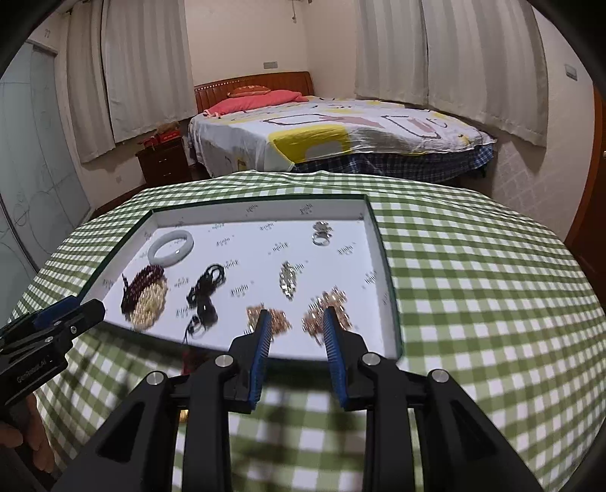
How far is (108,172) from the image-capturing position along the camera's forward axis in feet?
5.679

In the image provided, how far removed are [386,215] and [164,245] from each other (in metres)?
0.318

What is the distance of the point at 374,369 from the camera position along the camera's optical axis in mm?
71

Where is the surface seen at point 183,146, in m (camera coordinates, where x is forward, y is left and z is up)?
(1.774, 1.036, 1.043)

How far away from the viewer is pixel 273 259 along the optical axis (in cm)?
25.1

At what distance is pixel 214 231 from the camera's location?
30.5 cm

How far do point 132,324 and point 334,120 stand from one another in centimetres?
70.9

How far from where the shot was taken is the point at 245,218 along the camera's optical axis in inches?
12.39

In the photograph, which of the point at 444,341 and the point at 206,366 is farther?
the point at 444,341

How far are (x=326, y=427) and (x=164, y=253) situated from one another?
28.2 centimetres

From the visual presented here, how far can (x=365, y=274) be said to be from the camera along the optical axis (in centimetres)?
21.9

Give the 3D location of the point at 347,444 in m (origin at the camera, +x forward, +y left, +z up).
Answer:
(0.110, -0.033, -0.117)

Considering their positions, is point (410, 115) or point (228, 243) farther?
point (410, 115)

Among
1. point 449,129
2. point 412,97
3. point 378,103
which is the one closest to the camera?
point 449,129

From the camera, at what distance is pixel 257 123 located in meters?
0.662

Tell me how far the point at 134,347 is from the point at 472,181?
1834 mm

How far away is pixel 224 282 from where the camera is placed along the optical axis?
231 mm
